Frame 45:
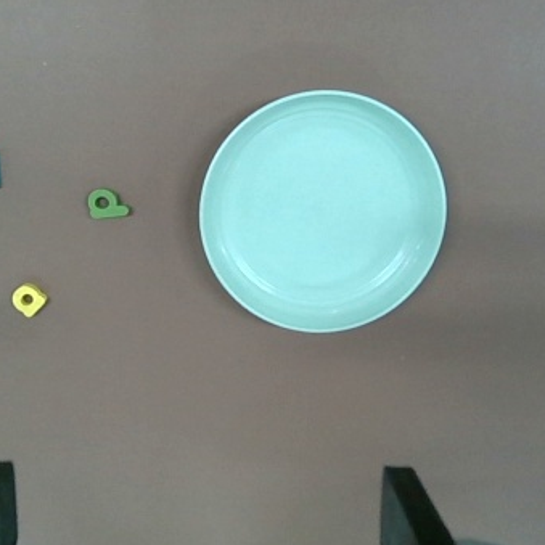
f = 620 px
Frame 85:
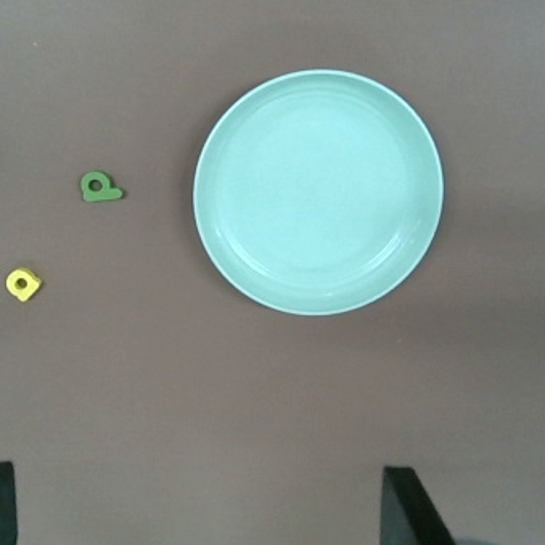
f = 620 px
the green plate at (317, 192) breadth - 198 mm
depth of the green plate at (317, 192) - 515 mm
